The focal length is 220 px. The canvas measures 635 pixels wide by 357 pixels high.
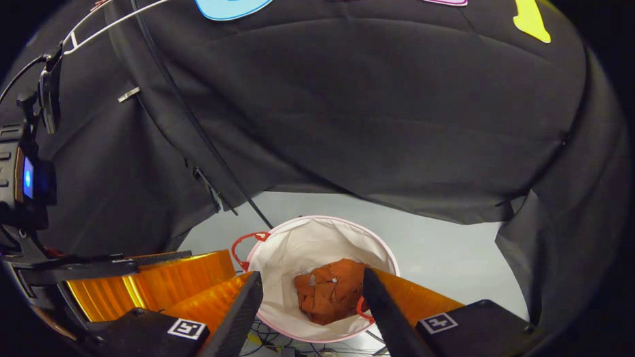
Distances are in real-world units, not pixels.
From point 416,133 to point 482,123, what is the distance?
24.0 centimetres

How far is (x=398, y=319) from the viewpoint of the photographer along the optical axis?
8.0 centimetres

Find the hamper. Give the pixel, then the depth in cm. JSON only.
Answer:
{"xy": [284, 254], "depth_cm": 62.7}

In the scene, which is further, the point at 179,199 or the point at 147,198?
the point at 179,199

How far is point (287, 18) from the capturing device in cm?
42.0

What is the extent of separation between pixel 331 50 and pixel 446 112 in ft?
1.28

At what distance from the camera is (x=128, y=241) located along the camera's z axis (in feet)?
2.81

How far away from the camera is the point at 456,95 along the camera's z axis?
483mm

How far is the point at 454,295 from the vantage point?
25.34 inches

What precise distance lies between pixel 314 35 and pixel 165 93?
2.185 ft

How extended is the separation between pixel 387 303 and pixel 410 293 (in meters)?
0.02

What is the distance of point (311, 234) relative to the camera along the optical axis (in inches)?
23.55

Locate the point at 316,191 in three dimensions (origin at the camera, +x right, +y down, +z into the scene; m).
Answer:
(-0.003, 0.082, 1.185)

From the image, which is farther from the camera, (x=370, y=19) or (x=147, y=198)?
(x=147, y=198)

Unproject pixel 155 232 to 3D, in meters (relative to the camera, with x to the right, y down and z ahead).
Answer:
(-0.977, 0.374, 1.018)

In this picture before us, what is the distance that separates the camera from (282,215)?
115.4cm

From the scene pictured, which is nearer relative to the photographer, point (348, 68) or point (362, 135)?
point (348, 68)

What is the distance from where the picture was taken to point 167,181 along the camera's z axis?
96.6cm
